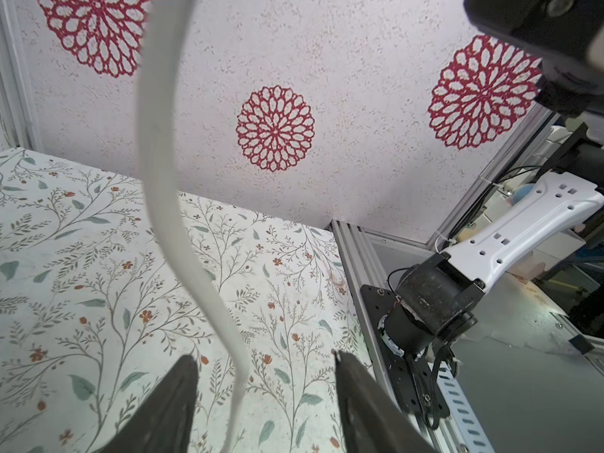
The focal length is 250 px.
Operator: I'd like to know which is nearer the camera: the point at (114, 269) or the point at (249, 150).
Robot: That's the point at (114, 269).
Operator: dist the point at (195, 351) to the point at (249, 150)?
Robot: I'd say 40.6 centimeters.
Operator: When you look at this photo, can you tell me which of the two, the point at (228, 131) or the point at (195, 351), is positioned farther away from the camera that took it?
Robot: The point at (228, 131) is farther.
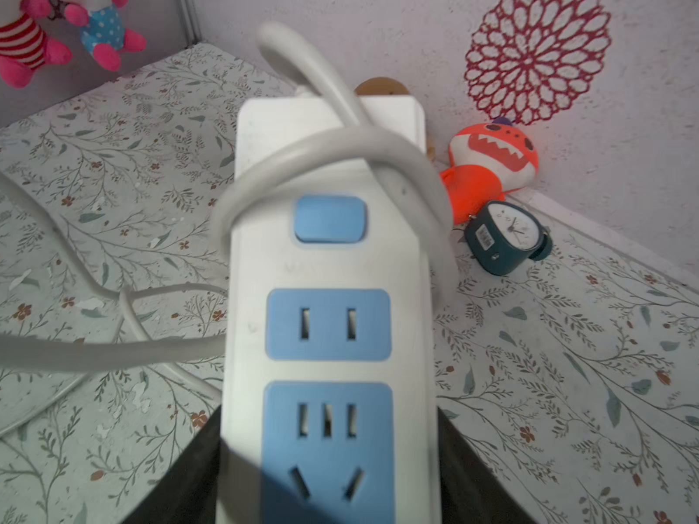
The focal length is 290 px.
Operator: I'd like to know which is nearer the camera: the blue button at pixel (330, 220) or the point at (95, 90).
Robot: That's the blue button at pixel (330, 220).
Operator: dist the point at (246, 443) to the blue button at pixel (330, 220)?
Robot: I'd say 5.5 centimeters.
Operator: When you look at this photo, can you tell me which of the two, the point at (346, 263) or the point at (576, 497), is positioned farther away from the camera that took it?
Robot: The point at (576, 497) is farther.
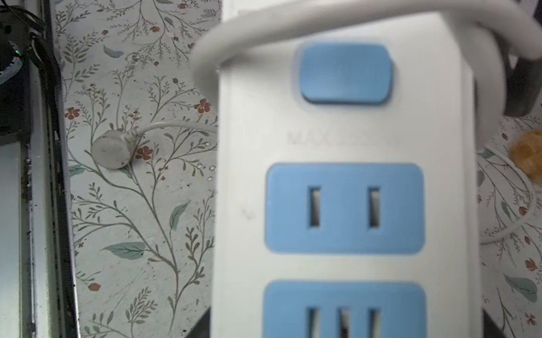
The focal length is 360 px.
Operator: I'd like to know which is nearer the camera: the point at (219, 254) or the point at (26, 34).
Robot: That's the point at (219, 254).
Operator: dist the blue button at pixel (344, 74) to the point at (109, 229)?
Robot: I'd say 33.9 centimeters.
Operator: When you look at this photo, can you tell me which of the two, the point at (344, 262) or the point at (133, 305), is positioned farther away from the camera that took it?
Robot: The point at (133, 305) is farther.
